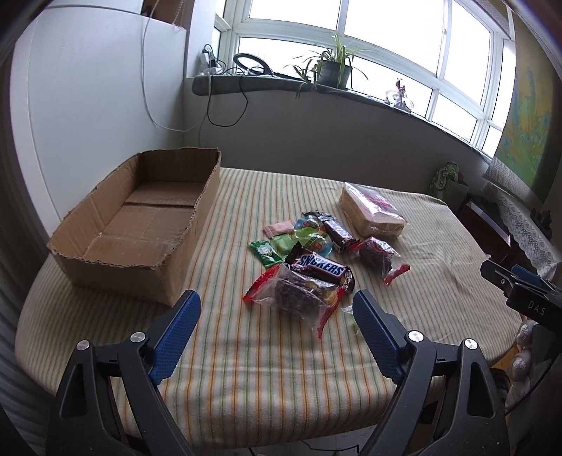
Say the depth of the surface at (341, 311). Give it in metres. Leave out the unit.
0.207
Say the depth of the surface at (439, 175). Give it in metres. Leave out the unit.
0.768
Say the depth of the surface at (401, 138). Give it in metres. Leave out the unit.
0.713
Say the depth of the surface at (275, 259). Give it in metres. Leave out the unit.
0.250
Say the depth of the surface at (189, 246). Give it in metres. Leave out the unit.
0.203
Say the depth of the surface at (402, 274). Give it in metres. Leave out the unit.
0.256
